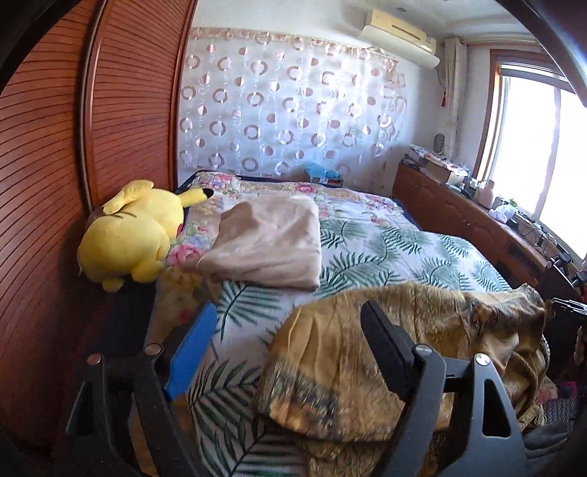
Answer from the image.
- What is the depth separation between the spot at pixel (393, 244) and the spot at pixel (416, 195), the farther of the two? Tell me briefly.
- Approximately 1.484 m.
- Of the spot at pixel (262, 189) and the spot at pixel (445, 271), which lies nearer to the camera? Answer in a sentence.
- The closer one is the spot at pixel (445, 271).
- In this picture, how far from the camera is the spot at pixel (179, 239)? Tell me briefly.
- Close to 0.690 m.
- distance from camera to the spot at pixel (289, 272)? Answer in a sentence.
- The depth is 0.297 m.
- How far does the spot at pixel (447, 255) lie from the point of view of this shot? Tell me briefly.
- Around 0.437 m.
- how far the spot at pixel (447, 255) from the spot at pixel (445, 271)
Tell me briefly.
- Around 0.086 m.
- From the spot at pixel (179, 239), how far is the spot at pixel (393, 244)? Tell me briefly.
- About 0.628 m, straight-line.
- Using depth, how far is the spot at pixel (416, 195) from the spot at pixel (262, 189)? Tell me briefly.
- About 1.531 m apart.
